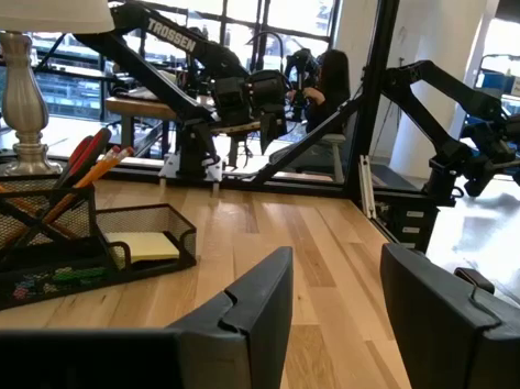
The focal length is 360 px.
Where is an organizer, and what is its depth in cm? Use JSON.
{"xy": [56, 262], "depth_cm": 37.8}
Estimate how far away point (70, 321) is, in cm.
33.8
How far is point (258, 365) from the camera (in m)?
0.064
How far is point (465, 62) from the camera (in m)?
3.577
